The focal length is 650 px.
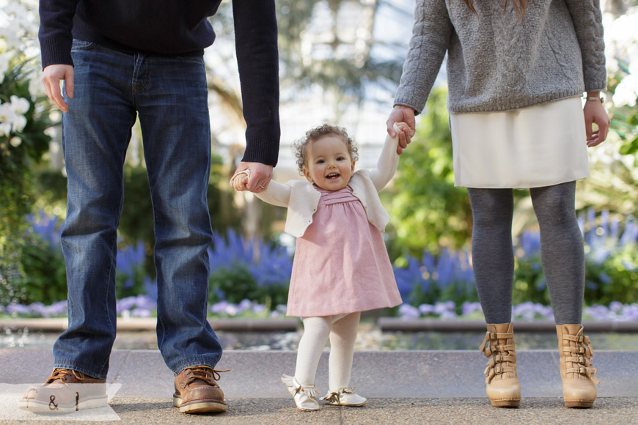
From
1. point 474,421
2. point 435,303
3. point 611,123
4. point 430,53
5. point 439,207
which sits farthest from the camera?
point 439,207

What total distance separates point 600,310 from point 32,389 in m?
3.33

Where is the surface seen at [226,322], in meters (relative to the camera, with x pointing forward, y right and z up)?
(3.47, -0.50, -0.59)

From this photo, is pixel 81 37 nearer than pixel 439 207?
Yes

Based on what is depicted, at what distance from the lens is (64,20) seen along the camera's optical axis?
169 centimetres

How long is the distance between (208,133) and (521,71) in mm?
915

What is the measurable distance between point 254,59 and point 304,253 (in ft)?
1.88

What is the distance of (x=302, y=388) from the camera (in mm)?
1772

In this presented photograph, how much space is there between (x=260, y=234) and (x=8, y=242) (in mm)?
4462

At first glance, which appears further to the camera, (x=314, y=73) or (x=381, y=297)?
(x=314, y=73)

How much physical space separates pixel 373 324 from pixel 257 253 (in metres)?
1.47

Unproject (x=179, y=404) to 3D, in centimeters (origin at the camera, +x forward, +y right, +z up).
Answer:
(175, -38, -52)

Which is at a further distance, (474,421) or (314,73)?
(314,73)

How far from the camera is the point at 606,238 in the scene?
16.2 feet

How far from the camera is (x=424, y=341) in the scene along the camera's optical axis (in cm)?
326

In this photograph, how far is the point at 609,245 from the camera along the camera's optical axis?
470cm

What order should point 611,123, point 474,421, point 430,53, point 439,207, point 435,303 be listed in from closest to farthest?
point 474,421 → point 430,53 → point 611,123 → point 435,303 → point 439,207

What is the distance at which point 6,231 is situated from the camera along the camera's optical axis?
3621mm

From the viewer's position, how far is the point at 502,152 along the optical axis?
1892 millimetres

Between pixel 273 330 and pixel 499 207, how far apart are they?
1866mm

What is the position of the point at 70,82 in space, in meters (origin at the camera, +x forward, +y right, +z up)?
(1.68, -0.65, 0.34)

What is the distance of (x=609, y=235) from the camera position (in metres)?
5.83

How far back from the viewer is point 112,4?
1754 millimetres
